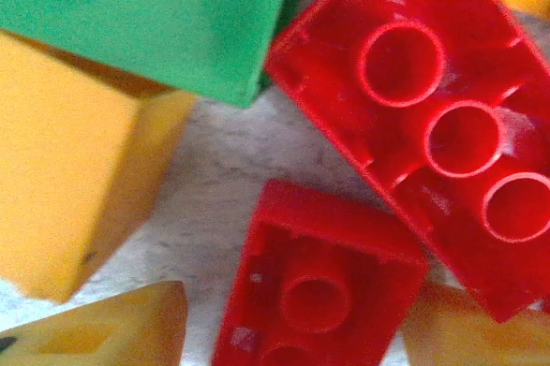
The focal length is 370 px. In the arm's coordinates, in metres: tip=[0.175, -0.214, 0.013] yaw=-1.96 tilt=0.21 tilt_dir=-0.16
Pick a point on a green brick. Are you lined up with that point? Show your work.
Green brick: at (152, 3)
Where the gripper would land: (291, 300)
Gap right in the picture: about -0.016 m
Gap up in the picture: about 0.065 m
Picture right, in the arm's axes = (cos(yaw), sin(yaw)) = (cos(-1.96), sin(-1.96)) = (-0.379, -0.925)
Picture up, in the arm's axes = (-sin(yaw), cos(yaw)) = (0.925, -0.379)
Move = gap right * picture right + gap up * picture up = -0.016 * (-0.379, -0.925) + 0.065 * (0.925, -0.379) = (0.066, -0.010) m
Target = tip + move = (0.175, -0.214) + (0.066, -0.010) = (0.241, -0.224) m
Distance to move = sqrt(0.066^2 + (-0.010)^2) = 0.067 m
Lined up (within 0.02 m)? 0.067 >= 0.02, so no
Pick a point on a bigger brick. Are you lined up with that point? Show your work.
Bigger brick: at (441, 134)
Where the gripper would land: (291, 300)
Gap right in the picture: about 0.031 m
Gap up in the picture: about 0.044 m
Picture right, in the arm's axes = (cos(yaw), sin(yaw)) = (cos(-1.96), sin(-1.96)) = (-0.379, -0.925)
Picture up, in the arm's axes = (-sin(yaw), cos(yaw)) = (0.925, -0.379)
Move = gap right * picture right + gap up * picture up = 0.031 * (-0.379, -0.925) + 0.044 * (0.925, -0.379) = (0.029, -0.045) m
Target = tip + move = (0.175, -0.214) + (0.029, -0.045) = (0.204, -0.259) m
Distance to move = sqrt(0.029^2 + (-0.045)^2) = 0.054 m
Lined up (within 0.02 m)? 0.054 >= 0.02, so no
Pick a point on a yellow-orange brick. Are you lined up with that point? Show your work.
Yellow-orange brick: at (67, 191)
Where the gripper would land: (291, 300)
Gap right in the picture: about -0.031 m
Gap up in the picture: about 0.039 m
Picture right, in the arm's axes = (cos(yaw), sin(yaw)) = (cos(-1.96), sin(-1.96)) = (-0.379, -0.925)
Picture up, in the arm's axes = (-sin(yaw), cos(yaw)) = (0.925, -0.379)
Move = gap right * picture right + gap up * picture up = -0.031 * (-0.379, -0.925) + 0.039 * (0.925, -0.379) = (0.048, 0.014) m
Target = tip + move = (0.175, -0.214) + (0.048, 0.014) = (0.223, -0.200) m
Distance to move = sqrt(0.048^2 + 0.014^2) = 0.050 m
Lined up (within 0.02 m)? 0.050 >= 0.02, so no
